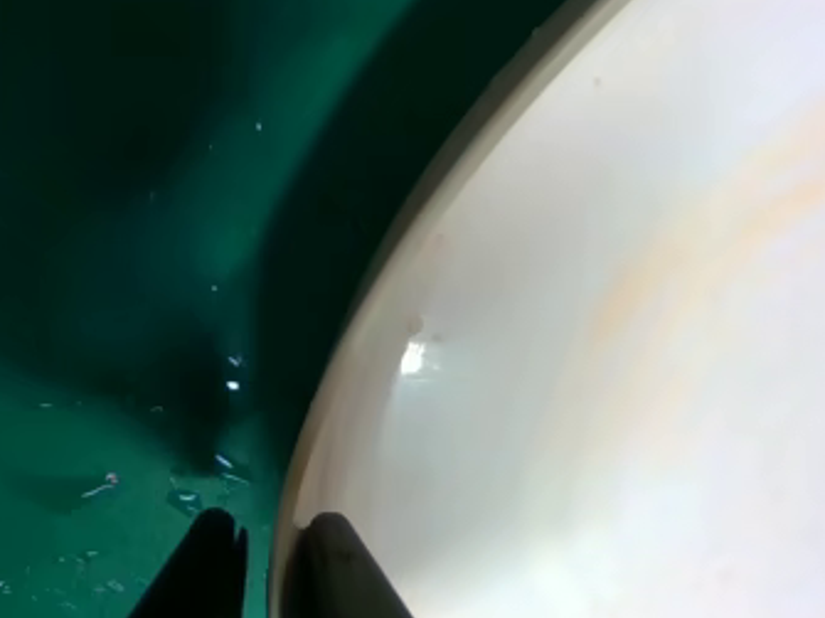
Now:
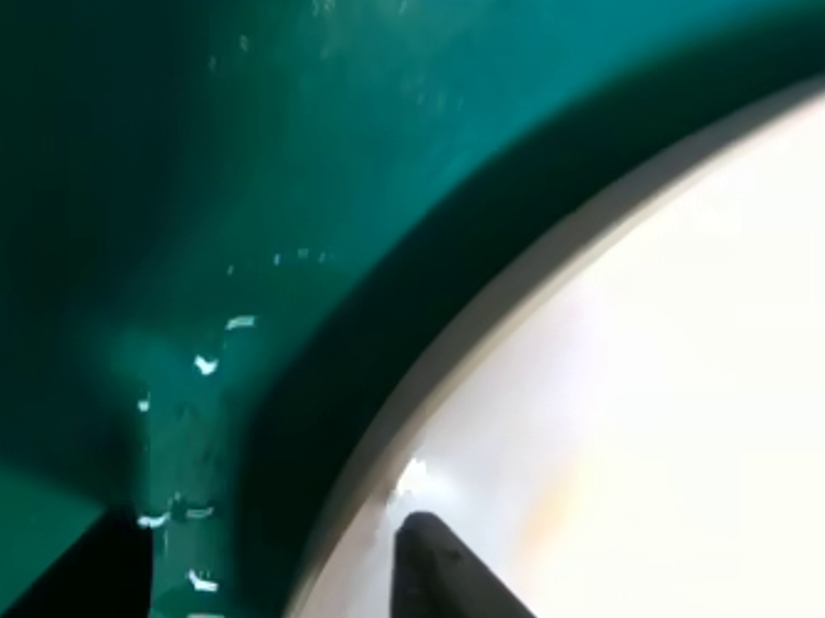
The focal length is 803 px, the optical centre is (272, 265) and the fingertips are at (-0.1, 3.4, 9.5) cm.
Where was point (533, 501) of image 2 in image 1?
[608, 284]
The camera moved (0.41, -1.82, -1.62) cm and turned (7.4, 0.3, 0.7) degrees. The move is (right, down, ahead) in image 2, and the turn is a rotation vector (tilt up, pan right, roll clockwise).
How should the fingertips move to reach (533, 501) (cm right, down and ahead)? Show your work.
Match in image 1: (608, 284)
Lens distortion: small
Without the rotation = (608, 284) rotated by (-7.4, -0.3, -0.7) degrees = (608, 384)
Parallax in y = 384 − 501 = -117 px
Pixels from centre = 384 − 265 = 119 px
Depth = (focal length × move down − pixels from centre × move ahead) ÷ parallax = (803 × (-1.82) − 119 × (-1.62)) ÷ (-117) = (-1461.46 − (-192.78)) ÷ (-117) = -1268.68 ÷ (-117) = 10.8 cm
Right of the camera = (x − centre x) × depth ÷ focal length = (533 − 272) × 10.8 ÷ 803 = 3.5 cm
Down from the camera = (y − centre y) × depth ÷ focal length = (501 − 265) × 10.8 ÷ 803 = 3.2 cm
Offset = (right, down, depth) − fingertips = (3.5, 3.2, 10.8) − (-0.1, 3.4, 9.5) = (3.6, -0.2, 1.3) cm
Between the fingers? maybe
